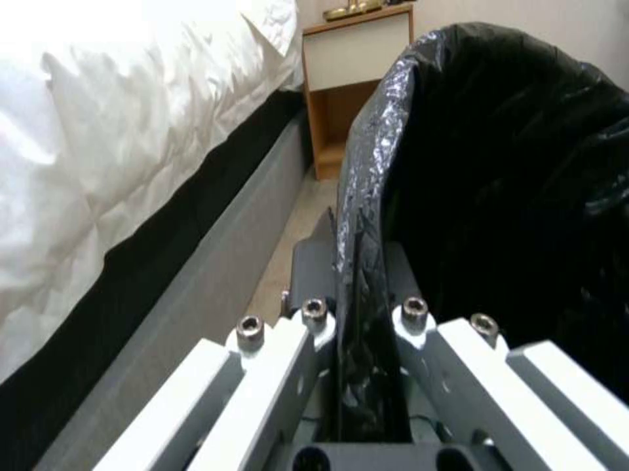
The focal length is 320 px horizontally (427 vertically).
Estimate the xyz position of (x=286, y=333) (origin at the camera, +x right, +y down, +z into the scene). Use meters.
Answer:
(-0.007, 0.020, 0.084)

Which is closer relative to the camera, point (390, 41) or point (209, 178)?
point (209, 178)

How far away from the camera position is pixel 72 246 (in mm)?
353

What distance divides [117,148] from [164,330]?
21.8 centimetres

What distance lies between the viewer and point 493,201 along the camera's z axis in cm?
18.5

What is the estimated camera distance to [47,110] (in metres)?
0.329

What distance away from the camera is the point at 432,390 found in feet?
0.272

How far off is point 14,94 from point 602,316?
1.644ft

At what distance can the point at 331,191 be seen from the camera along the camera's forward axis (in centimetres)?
121.4

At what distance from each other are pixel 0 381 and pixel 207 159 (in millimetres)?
468

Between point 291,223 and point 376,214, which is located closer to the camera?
point 376,214

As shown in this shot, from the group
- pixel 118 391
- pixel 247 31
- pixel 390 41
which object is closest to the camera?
pixel 118 391

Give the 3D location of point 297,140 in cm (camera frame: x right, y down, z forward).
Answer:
(-6.2, -27.2, 122.9)

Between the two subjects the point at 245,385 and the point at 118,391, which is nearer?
the point at 245,385

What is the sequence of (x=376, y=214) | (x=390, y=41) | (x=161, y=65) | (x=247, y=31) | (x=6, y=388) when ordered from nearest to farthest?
1. (x=376, y=214)
2. (x=6, y=388)
3. (x=161, y=65)
4. (x=247, y=31)
5. (x=390, y=41)

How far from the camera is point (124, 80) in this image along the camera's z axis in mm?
426

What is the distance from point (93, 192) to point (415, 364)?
42.2cm

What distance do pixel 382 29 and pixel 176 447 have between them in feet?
3.828

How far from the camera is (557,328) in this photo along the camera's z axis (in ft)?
0.687

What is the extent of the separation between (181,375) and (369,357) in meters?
0.048

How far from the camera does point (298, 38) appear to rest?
1012 mm

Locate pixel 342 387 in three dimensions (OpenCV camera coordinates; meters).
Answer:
(0.008, 0.032, 0.087)

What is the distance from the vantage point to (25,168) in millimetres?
304
